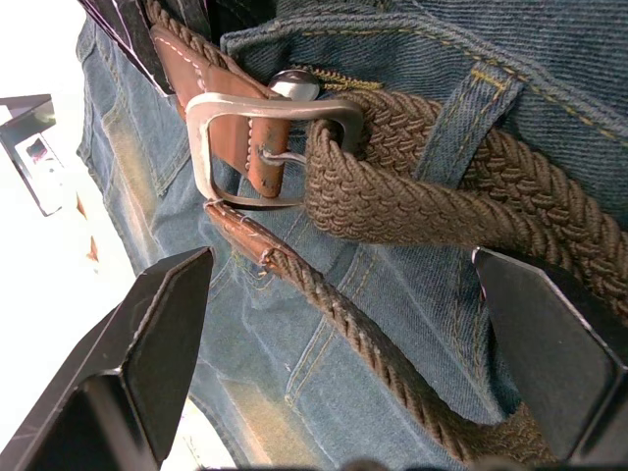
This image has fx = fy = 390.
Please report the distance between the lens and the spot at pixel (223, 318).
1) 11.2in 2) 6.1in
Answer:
1
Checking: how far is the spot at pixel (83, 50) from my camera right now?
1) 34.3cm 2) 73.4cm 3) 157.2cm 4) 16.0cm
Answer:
1
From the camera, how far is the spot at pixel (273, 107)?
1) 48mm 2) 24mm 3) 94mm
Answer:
3
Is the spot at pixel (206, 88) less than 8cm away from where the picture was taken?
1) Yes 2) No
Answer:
2
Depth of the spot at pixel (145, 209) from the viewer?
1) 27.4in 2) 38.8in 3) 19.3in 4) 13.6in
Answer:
4
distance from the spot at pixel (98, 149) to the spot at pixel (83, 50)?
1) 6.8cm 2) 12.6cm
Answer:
2
